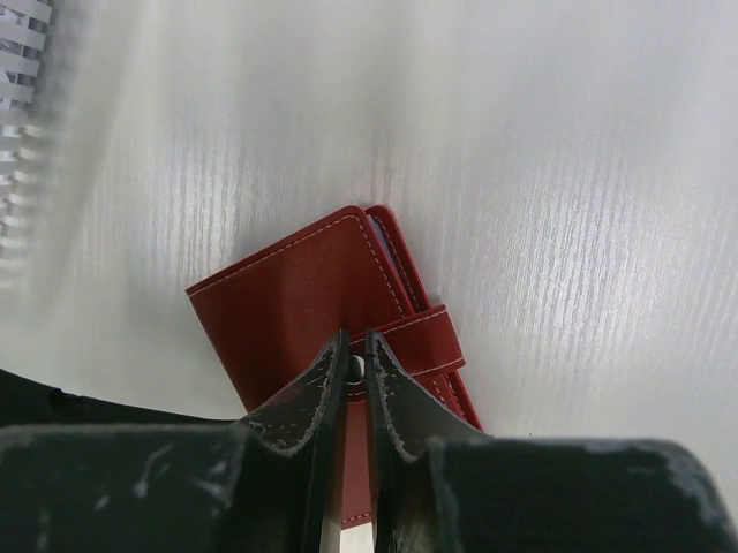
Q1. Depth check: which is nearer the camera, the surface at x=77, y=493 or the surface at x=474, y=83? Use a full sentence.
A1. The nearer to the camera, of the surface at x=77, y=493 and the surface at x=474, y=83, is the surface at x=77, y=493.

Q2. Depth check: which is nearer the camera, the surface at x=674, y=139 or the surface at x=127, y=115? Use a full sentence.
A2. The nearer to the camera, of the surface at x=674, y=139 and the surface at x=127, y=115, is the surface at x=674, y=139.

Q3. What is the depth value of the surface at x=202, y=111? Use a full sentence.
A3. The surface at x=202, y=111 lies at roughly 0.158 metres from the camera.

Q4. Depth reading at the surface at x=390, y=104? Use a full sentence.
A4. The surface at x=390, y=104 appears at a camera distance of 0.147 metres.

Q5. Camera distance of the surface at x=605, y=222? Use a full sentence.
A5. The surface at x=605, y=222 lies at roughly 0.142 metres from the camera.

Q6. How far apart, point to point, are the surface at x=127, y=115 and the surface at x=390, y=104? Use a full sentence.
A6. The 3D distance between the surface at x=127, y=115 and the surface at x=390, y=104 comes to 0.097 metres.

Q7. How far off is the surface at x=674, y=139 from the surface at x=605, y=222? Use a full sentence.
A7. As the crow flies, the surface at x=605, y=222 to the surface at x=674, y=139 is 0.030 metres.

